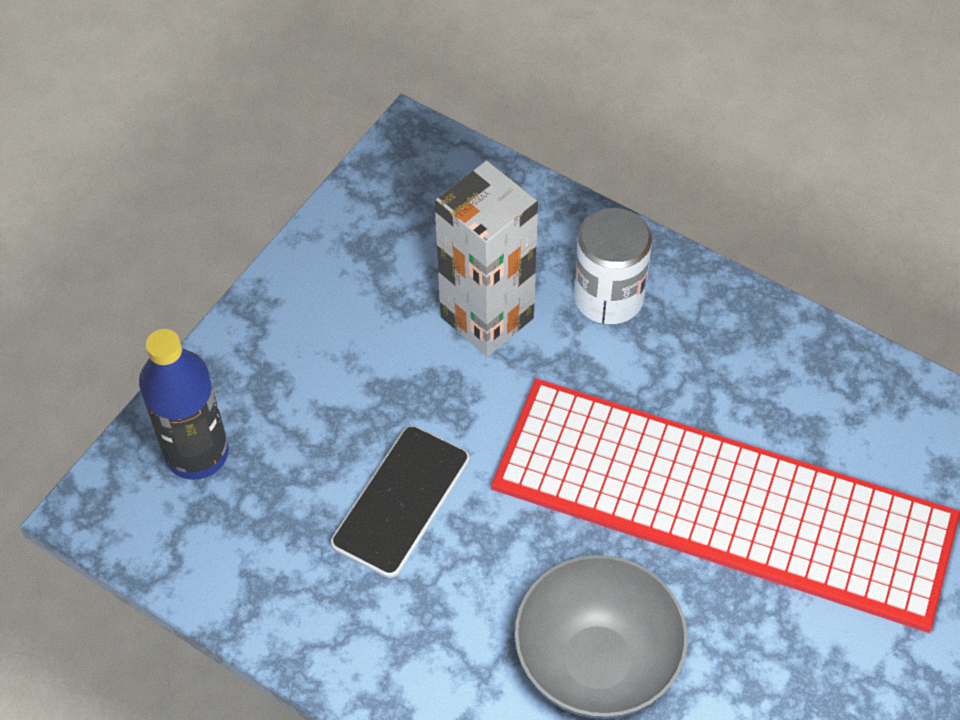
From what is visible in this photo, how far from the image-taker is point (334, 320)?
176.4 centimetres

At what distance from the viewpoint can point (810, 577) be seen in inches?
62.51

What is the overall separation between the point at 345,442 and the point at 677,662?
403mm

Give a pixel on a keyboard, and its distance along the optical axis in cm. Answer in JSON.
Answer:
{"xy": [730, 503], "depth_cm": 162.9}

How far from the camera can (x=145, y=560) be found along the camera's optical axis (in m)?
1.621

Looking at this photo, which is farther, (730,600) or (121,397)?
(121,397)

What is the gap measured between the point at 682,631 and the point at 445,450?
0.307 metres

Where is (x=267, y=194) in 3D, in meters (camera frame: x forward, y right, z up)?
(2.639, -0.331, 0.258)

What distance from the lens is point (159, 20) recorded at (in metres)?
2.833

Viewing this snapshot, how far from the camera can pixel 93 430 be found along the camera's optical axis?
7.936ft

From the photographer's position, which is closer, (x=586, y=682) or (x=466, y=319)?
(x=586, y=682)

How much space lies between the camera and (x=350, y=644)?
61.98 inches

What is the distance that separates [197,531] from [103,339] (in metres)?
0.929

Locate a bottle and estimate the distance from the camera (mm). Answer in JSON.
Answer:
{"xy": [182, 408], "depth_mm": 1552}

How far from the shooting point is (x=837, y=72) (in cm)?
276.1

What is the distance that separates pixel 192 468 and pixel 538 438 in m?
0.339

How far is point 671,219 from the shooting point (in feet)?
8.554

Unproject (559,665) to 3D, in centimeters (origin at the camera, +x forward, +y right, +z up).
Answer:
(155.6, 7.3, -28.1)

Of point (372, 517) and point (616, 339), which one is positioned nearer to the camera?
point (372, 517)
